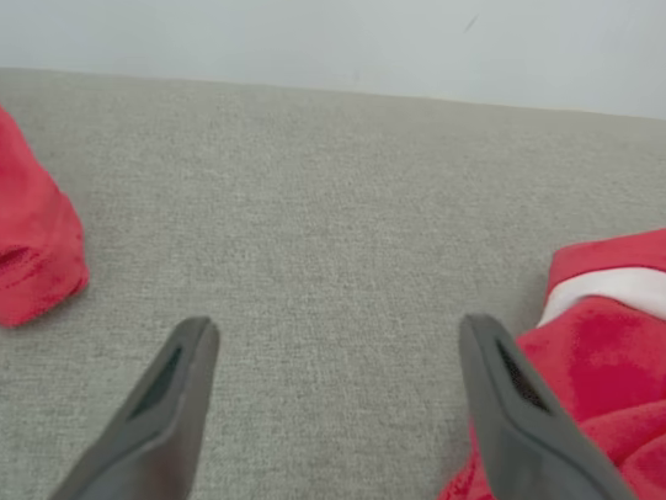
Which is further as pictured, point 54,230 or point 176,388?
point 54,230

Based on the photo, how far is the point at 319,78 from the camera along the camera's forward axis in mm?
688

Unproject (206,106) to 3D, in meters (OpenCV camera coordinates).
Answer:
(-0.076, -0.085, 0.359)

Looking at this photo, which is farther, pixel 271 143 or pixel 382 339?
pixel 271 143

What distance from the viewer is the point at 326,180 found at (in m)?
0.291

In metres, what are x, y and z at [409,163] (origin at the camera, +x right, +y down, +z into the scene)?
(0.040, -0.046, 0.321)

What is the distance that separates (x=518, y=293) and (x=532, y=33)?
1.791 ft

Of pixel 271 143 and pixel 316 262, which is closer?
pixel 316 262

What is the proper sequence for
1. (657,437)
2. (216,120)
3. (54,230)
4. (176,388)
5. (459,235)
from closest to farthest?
(176,388) → (657,437) → (54,230) → (459,235) → (216,120)

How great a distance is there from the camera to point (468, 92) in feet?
2.397

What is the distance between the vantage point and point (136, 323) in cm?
20.1

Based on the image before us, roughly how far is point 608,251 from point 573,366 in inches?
2.46

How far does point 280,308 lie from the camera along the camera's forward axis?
0.710 ft

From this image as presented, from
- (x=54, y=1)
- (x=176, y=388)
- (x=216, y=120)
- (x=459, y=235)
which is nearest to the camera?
(x=176, y=388)

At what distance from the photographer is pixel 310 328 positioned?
8.28 inches

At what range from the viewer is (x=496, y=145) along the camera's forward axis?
36.4 cm

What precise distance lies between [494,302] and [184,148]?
0.555 feet

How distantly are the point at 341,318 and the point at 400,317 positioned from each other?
0.073 feet

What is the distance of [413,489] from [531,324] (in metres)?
0.087

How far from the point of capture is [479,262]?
0.838ft

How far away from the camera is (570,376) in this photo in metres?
0.167

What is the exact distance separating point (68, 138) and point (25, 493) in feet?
0.637

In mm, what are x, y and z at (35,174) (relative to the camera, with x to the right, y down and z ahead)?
(-109, -28, 219)
